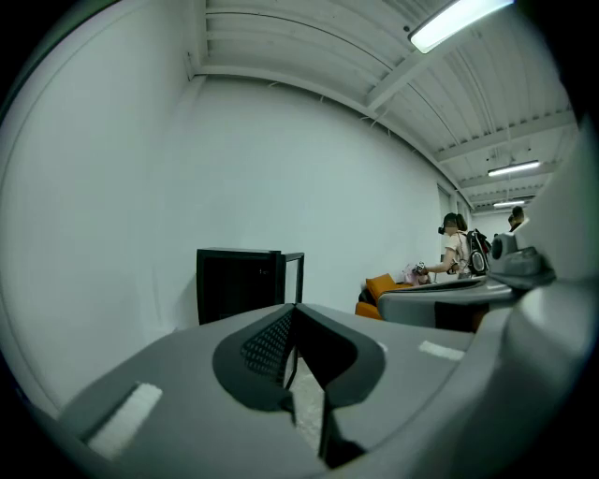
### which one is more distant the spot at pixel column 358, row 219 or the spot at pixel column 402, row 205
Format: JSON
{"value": "spot at pixel column 402, row 205"}

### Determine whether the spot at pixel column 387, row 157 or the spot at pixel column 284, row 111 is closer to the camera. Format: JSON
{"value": "spot at pixel column 284, row 111"}

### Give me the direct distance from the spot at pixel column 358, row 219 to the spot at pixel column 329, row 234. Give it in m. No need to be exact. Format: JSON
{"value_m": 0.4}

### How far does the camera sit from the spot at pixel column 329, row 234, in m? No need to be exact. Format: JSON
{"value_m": 1.2}

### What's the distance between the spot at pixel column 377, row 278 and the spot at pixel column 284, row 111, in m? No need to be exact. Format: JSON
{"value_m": 1.9}

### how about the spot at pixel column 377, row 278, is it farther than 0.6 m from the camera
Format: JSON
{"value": true}

